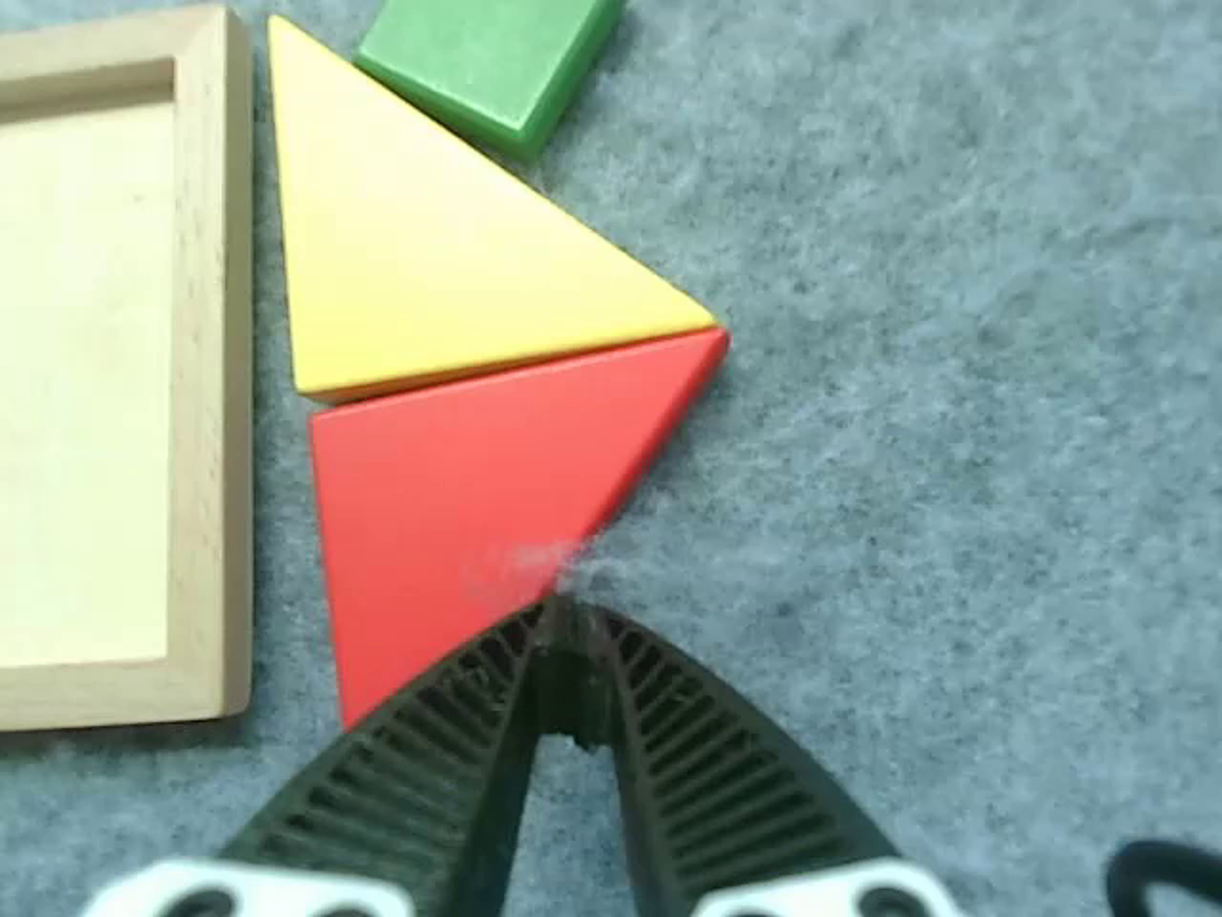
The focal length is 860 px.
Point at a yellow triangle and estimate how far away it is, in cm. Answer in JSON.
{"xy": [430, 268], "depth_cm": 13.9}
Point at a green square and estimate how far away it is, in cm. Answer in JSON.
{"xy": [493, 67], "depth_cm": 14.6}
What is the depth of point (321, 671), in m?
0.141
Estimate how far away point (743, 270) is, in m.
0.145
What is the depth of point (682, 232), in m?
0.146
